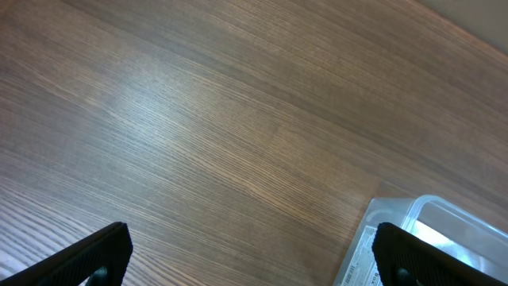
Q: How far do I shift left or right to line up with the container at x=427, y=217?
A: Maybe 24.4cm to the right.
Q: How far is it, along the gripper's heading, from the fingertips to the container?
A: Close to 20.8cm.
